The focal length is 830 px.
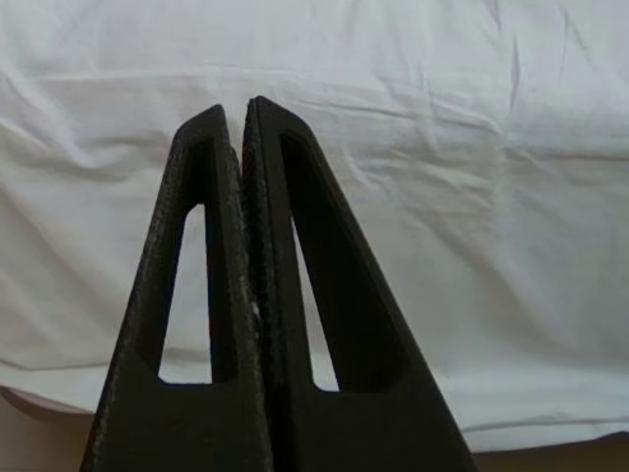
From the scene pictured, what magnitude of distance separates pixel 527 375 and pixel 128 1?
35.5 cm

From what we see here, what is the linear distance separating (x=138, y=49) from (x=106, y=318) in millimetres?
175

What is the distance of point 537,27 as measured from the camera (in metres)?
0.495

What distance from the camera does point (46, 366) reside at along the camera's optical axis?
1.763 ft

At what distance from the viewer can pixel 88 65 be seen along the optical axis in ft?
1.476

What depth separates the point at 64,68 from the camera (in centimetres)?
44.8

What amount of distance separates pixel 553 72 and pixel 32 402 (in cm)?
37.9

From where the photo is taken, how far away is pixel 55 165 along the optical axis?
0.460 metres

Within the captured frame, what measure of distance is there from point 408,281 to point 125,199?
18.3 cm

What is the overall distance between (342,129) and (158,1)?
130 millimetres

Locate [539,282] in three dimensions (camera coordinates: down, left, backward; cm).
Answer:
(2.7, -13.3, -54.3)

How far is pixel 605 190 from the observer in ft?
1.658

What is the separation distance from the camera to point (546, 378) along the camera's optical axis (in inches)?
23.26

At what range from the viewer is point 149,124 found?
45.7 cm

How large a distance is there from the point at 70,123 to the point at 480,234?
248mm

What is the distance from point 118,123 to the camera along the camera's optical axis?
0.456 m

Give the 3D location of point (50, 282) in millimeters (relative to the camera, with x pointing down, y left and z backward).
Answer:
(29, 165, -503)

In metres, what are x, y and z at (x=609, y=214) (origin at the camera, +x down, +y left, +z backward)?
(-0.014, -0.166, -0.516)
